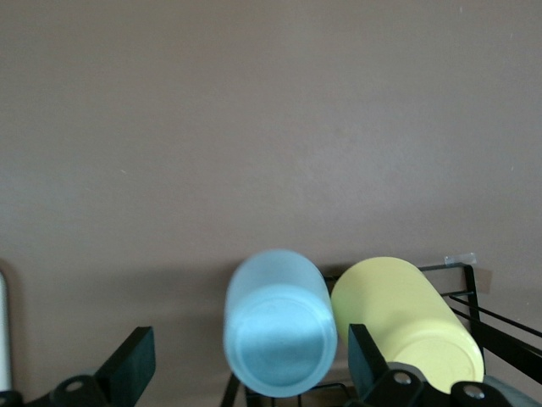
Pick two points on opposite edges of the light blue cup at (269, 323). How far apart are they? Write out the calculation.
True span ≈ 5.9 cm
Edge pixels: (224, 323), (334, 323)
Span in pixels = 334 − 224 = 110 px
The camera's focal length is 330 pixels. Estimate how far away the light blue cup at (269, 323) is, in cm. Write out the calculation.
Depth = focal length × true span ÷ span in pixels = 330 × 5.9 ÷ 110 = 17.7 cm
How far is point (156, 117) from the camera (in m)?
0.327
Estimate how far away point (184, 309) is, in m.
0.321
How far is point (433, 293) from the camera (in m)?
0.192
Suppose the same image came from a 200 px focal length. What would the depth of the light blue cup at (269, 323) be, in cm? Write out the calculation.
Depth = focal length × true span ÷ span in pixels = 200 × 5.9 ÷ 110 = 10.7 cm
